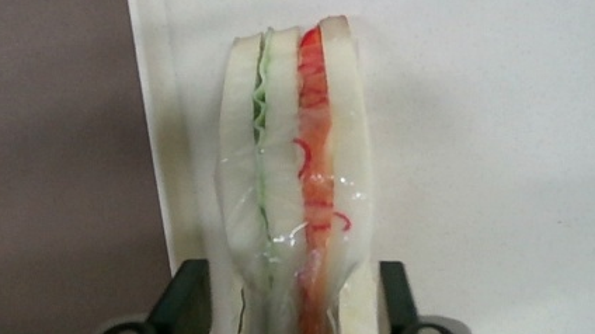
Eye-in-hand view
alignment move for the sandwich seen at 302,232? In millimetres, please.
2 millimetres to the right; 16 millimetres up.
